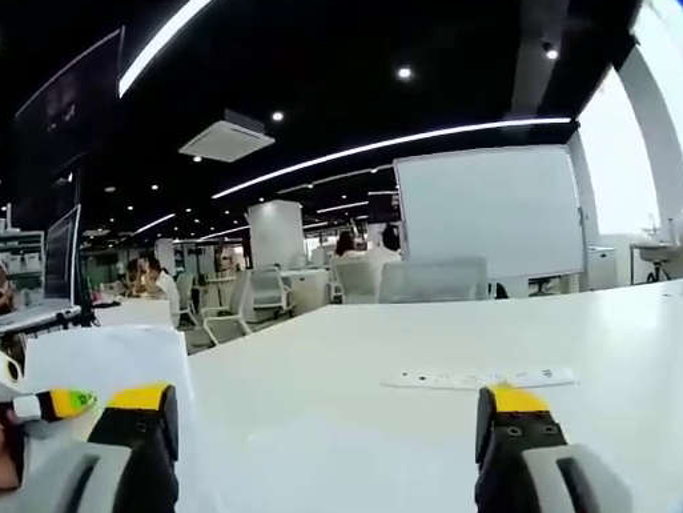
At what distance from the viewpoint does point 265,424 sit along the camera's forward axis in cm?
30.2

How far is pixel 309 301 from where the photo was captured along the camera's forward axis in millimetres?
3813

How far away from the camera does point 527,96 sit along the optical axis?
2.74 m

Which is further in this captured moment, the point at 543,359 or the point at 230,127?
the point at 230,127

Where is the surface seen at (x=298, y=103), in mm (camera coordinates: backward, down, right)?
(-3113, -1921, -509)

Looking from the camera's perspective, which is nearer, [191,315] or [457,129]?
[191,315]

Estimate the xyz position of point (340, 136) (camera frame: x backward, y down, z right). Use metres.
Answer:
(-4.135, -1.884, -0.005)

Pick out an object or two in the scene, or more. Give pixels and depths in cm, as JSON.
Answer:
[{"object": "white bench", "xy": [340, 395], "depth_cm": 37.7}, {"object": "whiteboard", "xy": [493, 215], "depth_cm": 110.3}, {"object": "power strip", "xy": [479, 376], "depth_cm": 36.3}]

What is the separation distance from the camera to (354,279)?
237.0cm

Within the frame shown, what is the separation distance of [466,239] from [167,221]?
574.1cm

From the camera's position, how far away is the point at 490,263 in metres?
1.11

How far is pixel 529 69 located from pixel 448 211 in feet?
9.32

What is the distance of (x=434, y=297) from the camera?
3.404 ft

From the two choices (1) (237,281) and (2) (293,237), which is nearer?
(1) (237,281)

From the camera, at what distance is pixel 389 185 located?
16.873 ft

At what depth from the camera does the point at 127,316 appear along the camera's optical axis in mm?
1518

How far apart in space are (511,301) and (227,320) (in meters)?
2.00

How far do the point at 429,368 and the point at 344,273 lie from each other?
199.7 cm
